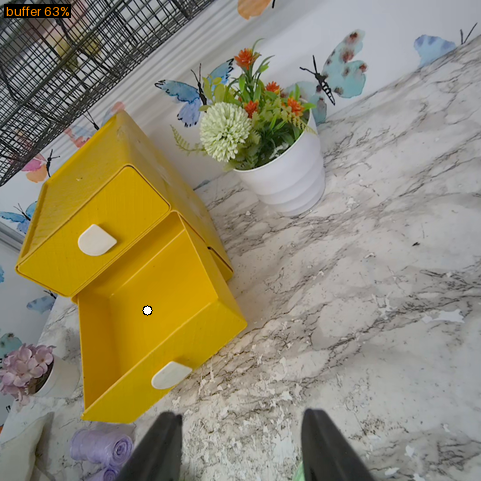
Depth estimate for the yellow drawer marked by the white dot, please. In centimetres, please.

40.5

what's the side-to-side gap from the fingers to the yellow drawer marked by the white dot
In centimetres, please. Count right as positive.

-12.1

